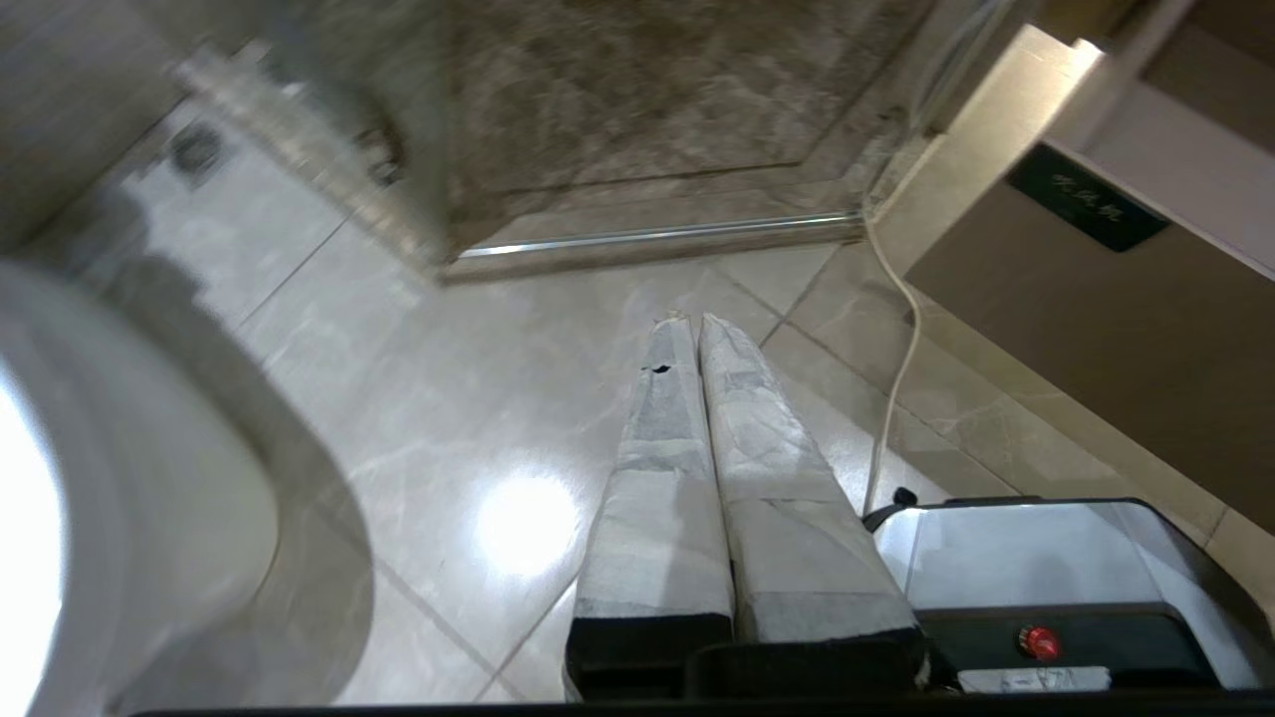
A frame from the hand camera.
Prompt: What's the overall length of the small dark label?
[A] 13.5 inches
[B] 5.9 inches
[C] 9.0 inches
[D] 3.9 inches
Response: [D]

